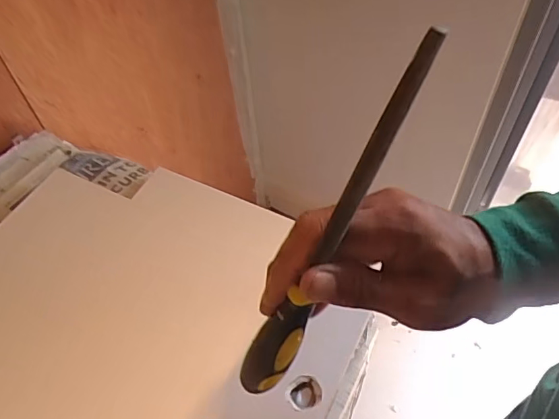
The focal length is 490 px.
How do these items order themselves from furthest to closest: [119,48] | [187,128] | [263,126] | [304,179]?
[304,179]
[263,126]
[187,128]
[119,48]

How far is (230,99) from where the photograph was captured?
1102 millimetres

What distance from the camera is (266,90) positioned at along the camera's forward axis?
1.144 m

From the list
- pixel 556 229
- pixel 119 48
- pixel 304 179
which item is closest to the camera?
pixel 556 229

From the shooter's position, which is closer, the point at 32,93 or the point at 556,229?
the point at 556,229

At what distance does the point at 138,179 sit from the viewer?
2.007ft

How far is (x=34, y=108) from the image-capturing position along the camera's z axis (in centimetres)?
67.9

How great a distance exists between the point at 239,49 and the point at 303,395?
31.41 inches

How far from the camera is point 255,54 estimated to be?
103.3 cm

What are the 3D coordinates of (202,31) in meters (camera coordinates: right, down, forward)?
(-0.144, -0.332, 0.925)

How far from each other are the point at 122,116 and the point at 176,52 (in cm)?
15.4

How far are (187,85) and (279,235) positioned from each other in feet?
1.690

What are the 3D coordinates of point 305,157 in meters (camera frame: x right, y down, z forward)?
(0.070, -0.141, 1.350)

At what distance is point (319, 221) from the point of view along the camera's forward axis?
0.892 feet

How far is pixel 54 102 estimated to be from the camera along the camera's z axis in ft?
2.304

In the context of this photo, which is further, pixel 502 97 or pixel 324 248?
pixel 502 97

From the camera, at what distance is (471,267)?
0.876 feet

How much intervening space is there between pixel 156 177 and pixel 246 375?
0.293 metres

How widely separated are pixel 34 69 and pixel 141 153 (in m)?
0.281

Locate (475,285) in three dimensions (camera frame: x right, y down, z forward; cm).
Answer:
(10.6, 4.1, 26.7)

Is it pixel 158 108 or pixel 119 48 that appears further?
pixel 158 108

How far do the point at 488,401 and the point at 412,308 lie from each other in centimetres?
98.5

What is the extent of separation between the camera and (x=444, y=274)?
0.265 metres
